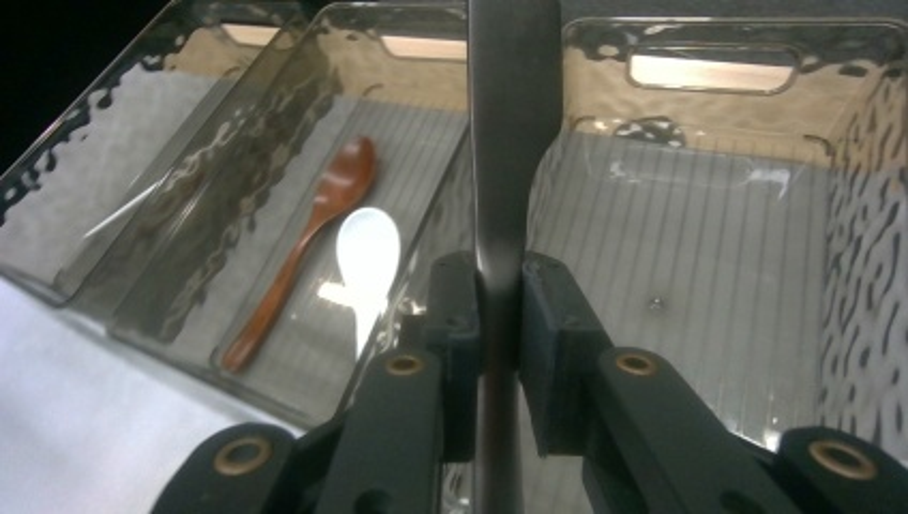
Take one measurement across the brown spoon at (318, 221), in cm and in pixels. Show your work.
True span ≈ 17.9 cm
Edges: (223, 364), (372, 141)
Apparent span = √((372 - 223)² + (364 - 141)²) = 268 px
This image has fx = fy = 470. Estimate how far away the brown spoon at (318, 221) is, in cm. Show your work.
Depth = focal length · true span / apparent span = 470 · 17.9 / 268 = 31.4 cm
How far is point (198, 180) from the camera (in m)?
0.31
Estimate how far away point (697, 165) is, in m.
0.28
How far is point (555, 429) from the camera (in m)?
0.08
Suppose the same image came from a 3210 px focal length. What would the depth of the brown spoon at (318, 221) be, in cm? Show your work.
Depth = focal length · true span / apparent span = 3210 · 17.9 / 268 = 214.4 cm
